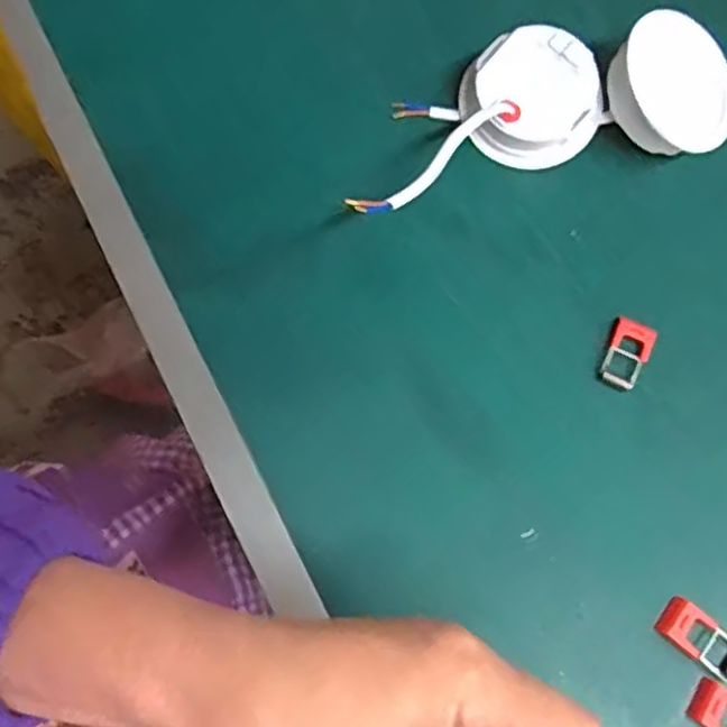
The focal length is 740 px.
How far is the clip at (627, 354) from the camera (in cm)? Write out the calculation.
Opposite edges: (638, 322), (615, 388)
Actual size ≈ 3.3 cm
Apparent size = √((638 - 615)² + (388 - 322)²) = 70 px
Distance from the camera = focal length × actual size / apparent size = 740 × 3.3 / 70 = 34.9 cm
